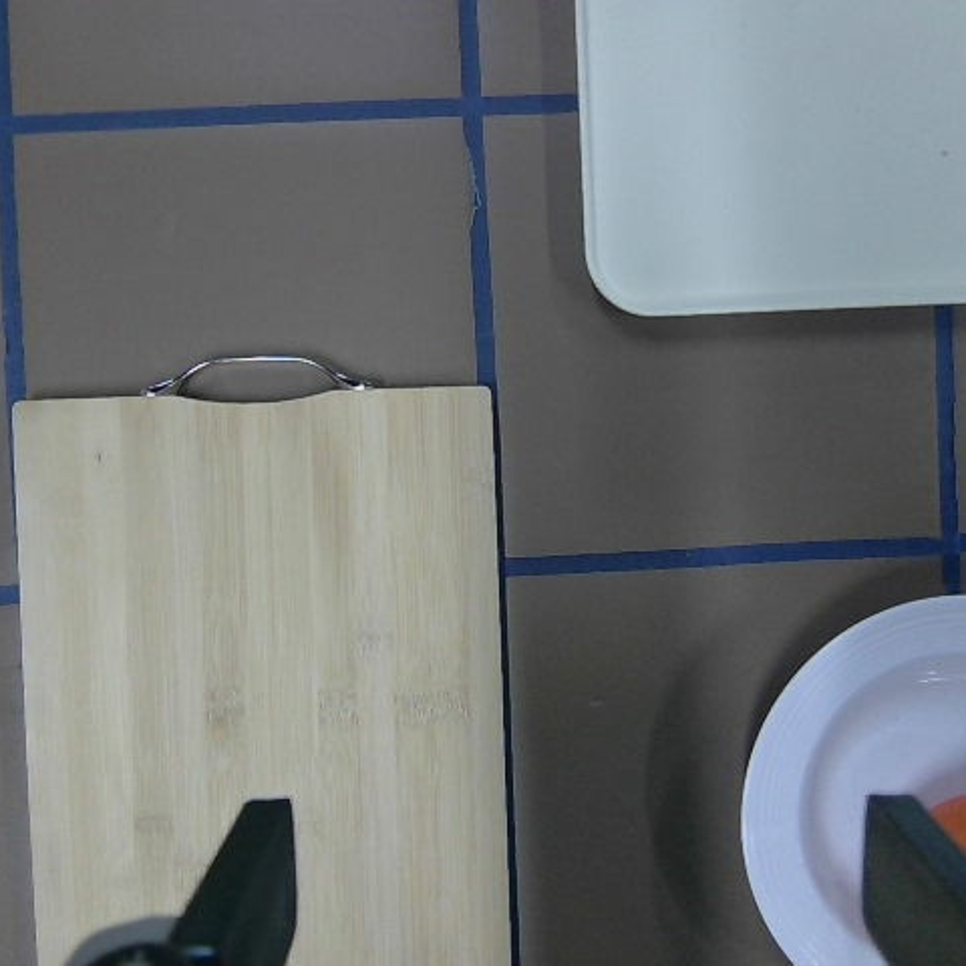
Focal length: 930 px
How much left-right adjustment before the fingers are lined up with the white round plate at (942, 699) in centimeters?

right: 21.5

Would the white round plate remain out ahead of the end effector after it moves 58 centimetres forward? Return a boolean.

false

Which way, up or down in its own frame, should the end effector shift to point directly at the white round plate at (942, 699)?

down

